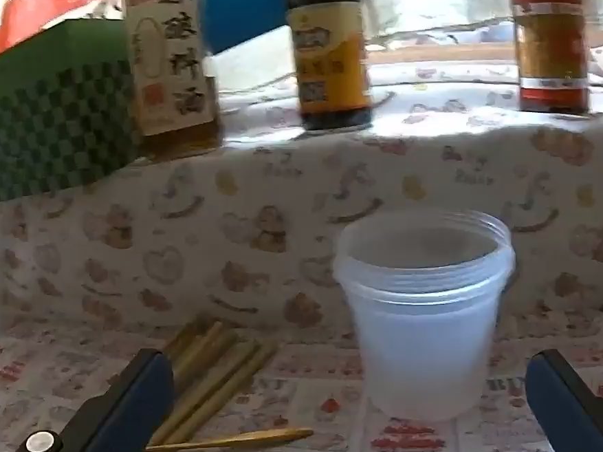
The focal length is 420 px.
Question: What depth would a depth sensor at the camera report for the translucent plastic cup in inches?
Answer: 7.3 inches.

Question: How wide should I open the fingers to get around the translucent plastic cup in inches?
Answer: 2.9 inches.

